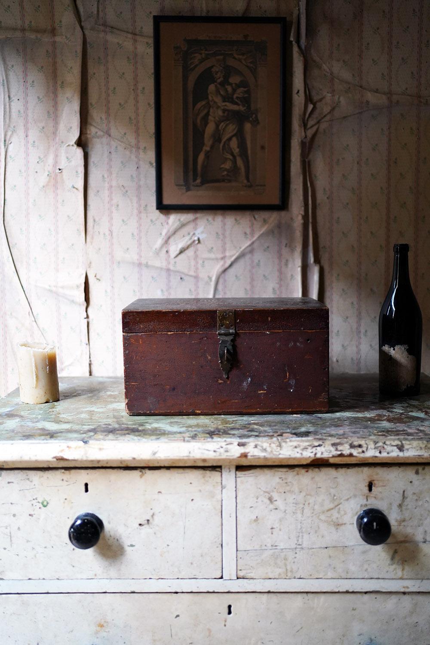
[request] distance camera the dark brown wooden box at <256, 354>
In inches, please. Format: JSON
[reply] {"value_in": 48.8}
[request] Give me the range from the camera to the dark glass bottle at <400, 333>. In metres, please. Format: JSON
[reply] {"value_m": 1.374}
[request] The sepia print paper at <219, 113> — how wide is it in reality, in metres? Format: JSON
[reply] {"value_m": 0.278}
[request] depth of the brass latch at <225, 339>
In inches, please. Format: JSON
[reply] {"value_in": 48.5}
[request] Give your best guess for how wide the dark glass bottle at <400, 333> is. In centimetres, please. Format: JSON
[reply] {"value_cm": 8.5}
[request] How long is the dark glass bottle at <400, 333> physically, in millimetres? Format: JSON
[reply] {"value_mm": 302}
